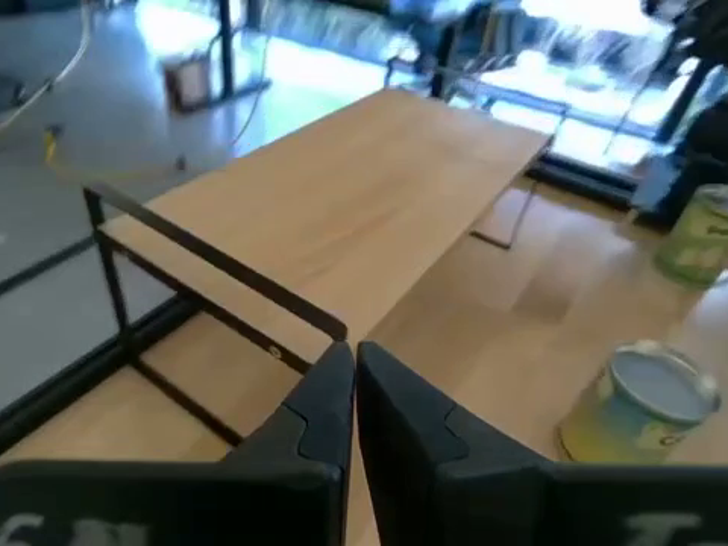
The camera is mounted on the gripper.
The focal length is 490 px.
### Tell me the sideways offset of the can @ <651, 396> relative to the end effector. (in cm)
My estimate is 21.6 centimeters to the right.

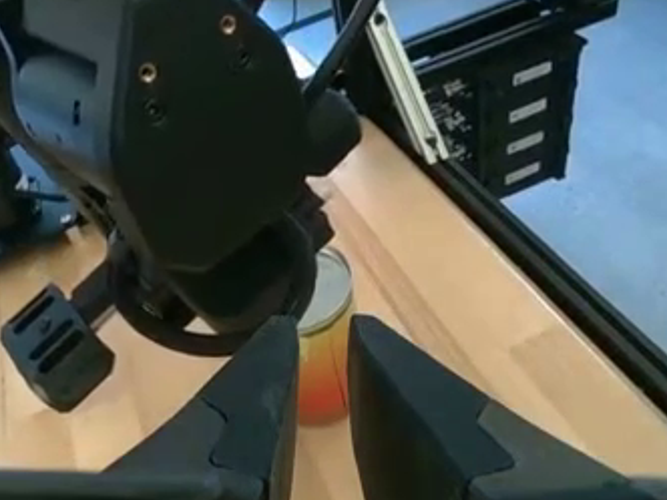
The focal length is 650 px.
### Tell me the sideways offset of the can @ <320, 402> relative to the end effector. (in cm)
My estimate is 2.7 centimeters to the right.

